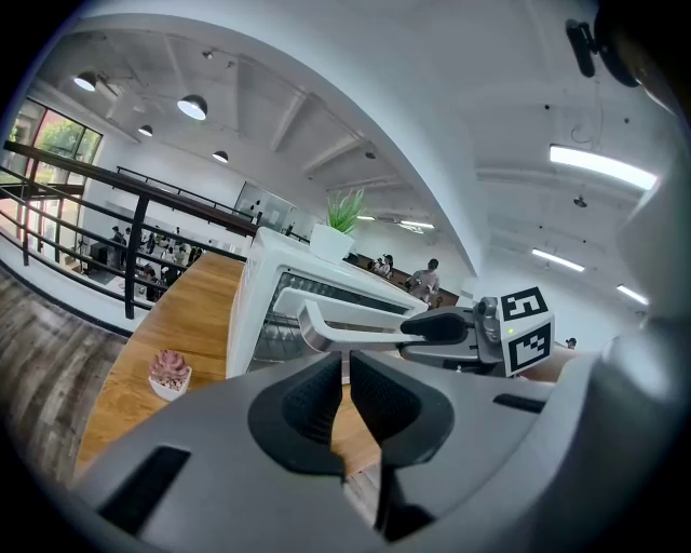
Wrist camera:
The camera sees the point at (401, 230) at a depth of 5.67m.
In the comparison between the point at (306, 148) and the point at (410, 213), the closer to the camera is the point at (306, 148).
Weighing the point at (212, 231) against the point at (261, 136) for camera distance, the nearer is the point at (261, 136).
The distance from the point at (305, 140) to the point at (410, 213) is 3.86m.
In camera coordinates, the point at (253, 192) has a depth of 5.10m.
Along the camera's viewing axis, the point at (305, 140) is 3.58m out.
